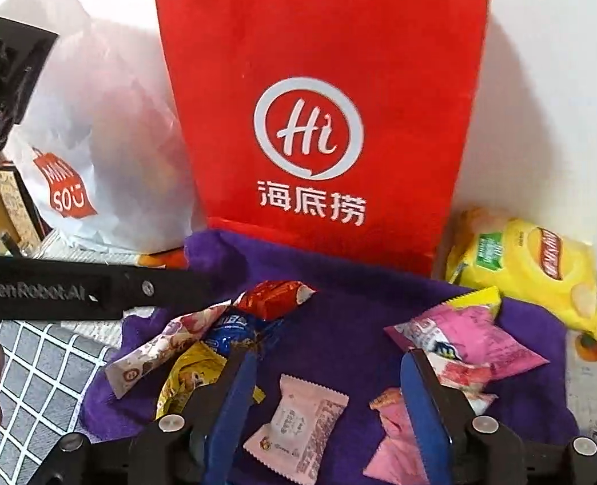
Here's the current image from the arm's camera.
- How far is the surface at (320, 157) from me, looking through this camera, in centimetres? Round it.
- 26 centimetres.
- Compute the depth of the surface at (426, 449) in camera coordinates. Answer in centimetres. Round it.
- Somewhere near 8 centimetres.
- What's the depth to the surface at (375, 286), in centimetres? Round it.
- That's 31 centimetres.
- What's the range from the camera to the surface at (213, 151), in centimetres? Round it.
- Somewhere near 29 centimetres.
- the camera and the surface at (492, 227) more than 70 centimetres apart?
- no
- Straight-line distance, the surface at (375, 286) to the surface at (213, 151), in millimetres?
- Somewhere around 186 millimetres.
